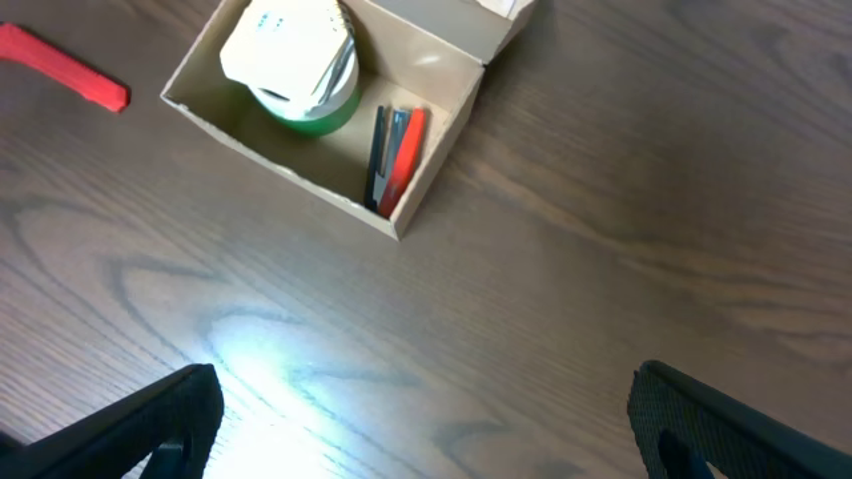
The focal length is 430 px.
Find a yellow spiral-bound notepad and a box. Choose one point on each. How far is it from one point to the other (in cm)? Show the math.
Yellow spiral-bound notepad: at (288, 39), depth: about 31.0 cm
Box: at (427, 40), depth: about 32.0 cm
Offset across the image: about 10.1 cm
Depth offset = 32.0 - 31.0 = 1.0 cm
Distance = sqrt(offset across the image^2 + depth offset^2) = sqrt(10.1^2 + 1.0^2) = 10.1 cm
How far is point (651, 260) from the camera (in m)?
0.394
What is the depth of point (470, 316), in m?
0.385
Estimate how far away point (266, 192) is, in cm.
39.6
